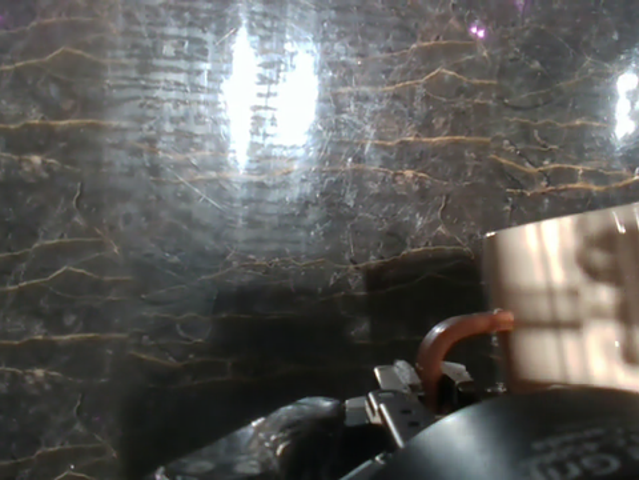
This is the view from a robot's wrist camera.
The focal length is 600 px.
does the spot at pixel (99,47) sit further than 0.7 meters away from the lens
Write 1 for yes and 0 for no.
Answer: 0
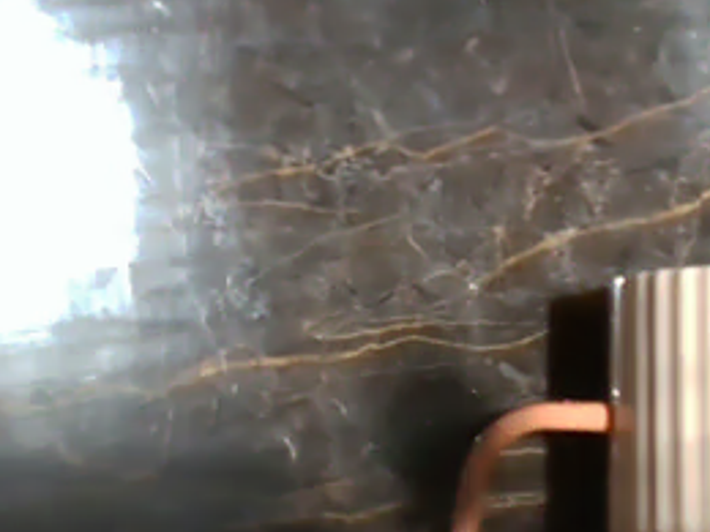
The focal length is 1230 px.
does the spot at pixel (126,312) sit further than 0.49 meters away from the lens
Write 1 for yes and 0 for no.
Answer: 0
